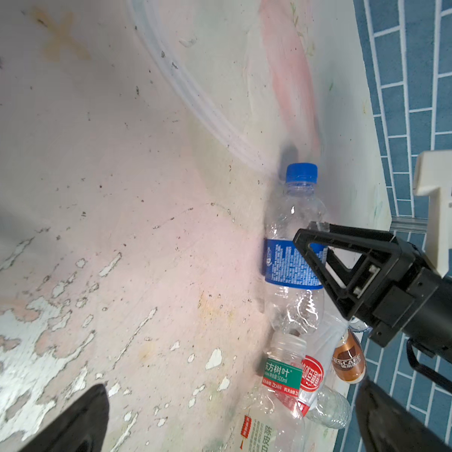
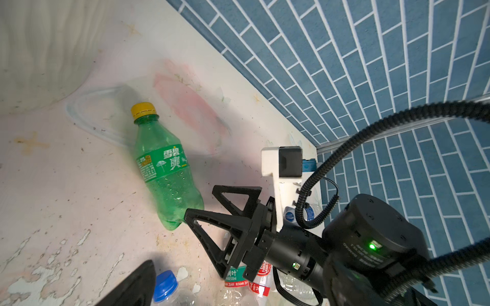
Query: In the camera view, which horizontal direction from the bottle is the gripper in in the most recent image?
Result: right
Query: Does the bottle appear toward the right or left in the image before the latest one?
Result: right
